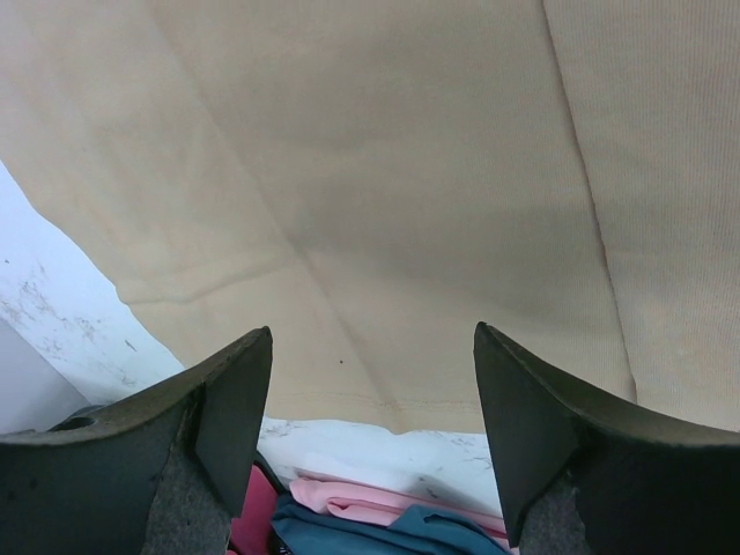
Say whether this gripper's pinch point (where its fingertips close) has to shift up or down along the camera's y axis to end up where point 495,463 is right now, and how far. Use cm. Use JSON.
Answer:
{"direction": "down", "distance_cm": 3.2}

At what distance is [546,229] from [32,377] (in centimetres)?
48.1

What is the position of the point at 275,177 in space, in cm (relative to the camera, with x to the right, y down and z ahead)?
(-3.8, -3.8, 17.1)

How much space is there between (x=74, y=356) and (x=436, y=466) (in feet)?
1.076

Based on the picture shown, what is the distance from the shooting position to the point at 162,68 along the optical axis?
159mm

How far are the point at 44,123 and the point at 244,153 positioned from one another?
0.111 metres

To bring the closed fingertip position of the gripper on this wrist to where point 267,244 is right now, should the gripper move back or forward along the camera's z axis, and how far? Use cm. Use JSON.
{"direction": "forward", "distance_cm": 4.8}

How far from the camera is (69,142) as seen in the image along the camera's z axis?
207mm

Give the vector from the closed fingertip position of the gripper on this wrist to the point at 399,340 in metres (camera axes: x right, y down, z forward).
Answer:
(0.012, 0.009, 0.054)

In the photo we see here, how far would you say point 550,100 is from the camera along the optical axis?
11.7 centimetres

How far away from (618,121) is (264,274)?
0.506ft

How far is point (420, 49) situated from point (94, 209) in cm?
19.6

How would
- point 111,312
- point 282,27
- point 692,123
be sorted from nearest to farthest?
point 692,123
point 282,27
point 111,312

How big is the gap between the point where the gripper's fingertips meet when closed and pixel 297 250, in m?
0.061

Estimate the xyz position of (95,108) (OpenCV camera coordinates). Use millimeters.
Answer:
(-116, -71, 185)

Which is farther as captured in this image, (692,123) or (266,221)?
(266,221)

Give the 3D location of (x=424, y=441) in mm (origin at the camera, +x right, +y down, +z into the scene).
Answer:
(27, 89, 250)

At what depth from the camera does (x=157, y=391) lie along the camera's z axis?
93 mm

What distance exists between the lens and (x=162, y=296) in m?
0.263

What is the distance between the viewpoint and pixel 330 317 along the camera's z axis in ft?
0.696

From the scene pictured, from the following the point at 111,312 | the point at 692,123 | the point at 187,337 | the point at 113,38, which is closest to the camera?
the point at 692,123

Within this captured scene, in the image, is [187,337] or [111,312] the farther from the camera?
[111,312]

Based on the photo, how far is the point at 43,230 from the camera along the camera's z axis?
0.269 m

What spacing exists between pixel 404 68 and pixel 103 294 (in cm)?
25.8

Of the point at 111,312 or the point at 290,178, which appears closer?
the point at 290,178

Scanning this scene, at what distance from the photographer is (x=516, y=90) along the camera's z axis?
119mm

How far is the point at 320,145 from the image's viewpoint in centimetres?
15.4
